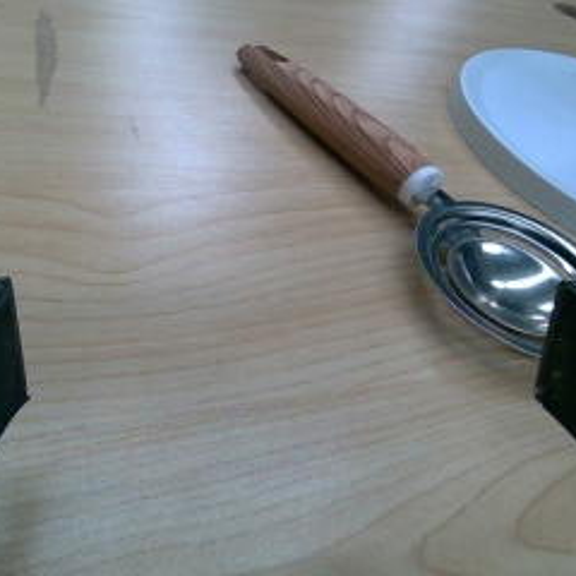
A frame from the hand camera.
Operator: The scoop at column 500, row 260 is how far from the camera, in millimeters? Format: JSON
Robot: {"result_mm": 177}
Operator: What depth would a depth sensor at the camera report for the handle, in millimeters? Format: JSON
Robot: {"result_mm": 203}
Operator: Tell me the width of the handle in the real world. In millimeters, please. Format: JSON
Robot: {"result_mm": 18}
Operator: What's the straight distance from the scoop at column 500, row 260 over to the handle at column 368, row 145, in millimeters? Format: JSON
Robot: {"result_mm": 65}
